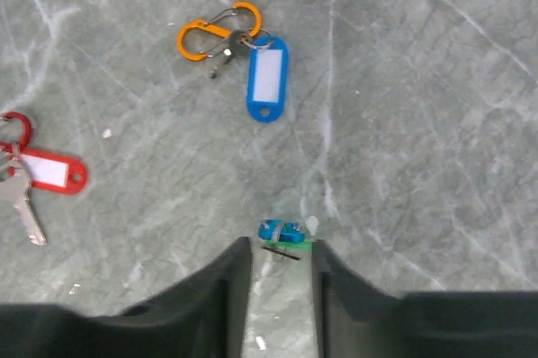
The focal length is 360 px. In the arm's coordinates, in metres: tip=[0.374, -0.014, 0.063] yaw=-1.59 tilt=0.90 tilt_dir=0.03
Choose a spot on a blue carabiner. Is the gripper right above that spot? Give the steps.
Blue carabiner: at (285, 234)
Spot straight below the gripper: (292, 237)
Error right in the image ≈ -0.004 m
Error up in the image ≈ 0.002 m
Image right, in the arm's axes = (cos(yaw), sin(yaw)) = (cos(-1.59), sin(-1.59)) = (-0.019, -1.000)
Image up, in the arm's axes = (-sin(yaw), cos(yaw)) = (1.000, -0.019)
Move = error right * image right + error up * image up = -0.004 * (-0.019, -1.000) + 0.002 * (1.000, -0.019) = (0.002, 0.004) m
Target = tip + move = (0.374, -0.014) + (0.002, 0.004) = (0.376, -0.010) m
Length of the move = sqrt(0.002^2 + 0.004^2) = 0.004 m
Lined up (within 0.02 m)? 0.004 < 0.02, so yes
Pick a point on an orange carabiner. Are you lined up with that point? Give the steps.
Orange carabiner: at (216, 30)
Spot straight below the gripper: (292, 237)
Error right in the image ≈ -0.046 m
Error up in the image ≈ 0.119 m
Image right, in the arm's axes = (cos(yaw), sin(yaw)) = (cos(-1.59), sin(-1.59)) = (-0.019, -1.000)
Image up, in the arm's axes = (-sin(yaw), cos(yaw)) = (1.000, -0.019)
Move = error right * image right + error up * image up = -0.046 * (-0.019, -1.000) + 0.119 * (1.000, -0.019) = (0.120, 0.044) m
Target = tip + move = (0.374, -0.014) + (0.120, 0.044) = (0.494, 0.030) m
Length of the move = sqrt(0.120^2 + 0.044^2) = 0.128 m
Lined up (within 0.02 m)? 0.128 >= 0.02, so no
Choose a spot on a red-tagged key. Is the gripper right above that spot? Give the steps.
Red-tagged key: at (49, 170)
Spot straight below the gripper: (292, 237)
Error right in the image ≈ -0.146 m
Error up in the image ≈ 0.038 m
Image right, in the arm's axes = (cos(yaw), sin(yaw)) = (cos(-1.59), sin(-1.59)) = (-0.019, -1.000)
Image up, in the arm's axes = (-sin(yaw), cos(yaw)) = (1.000, -0.019)
Move = error right * image right + error up * image up = -0.146 * (-0.019, -1.000) + 0.038 * (1.000, -0.019) = (0.041, 0.145) m
Target = tip + move = (0.374, -0.014) + (0.041, 0.145) = (0.415, 0.131) m
Length of the move = sqrt(0.041^2 + 0.145^2) = 0.151 m
Lined up (within 0.02 m)? 0.151 >= 0.02, so no
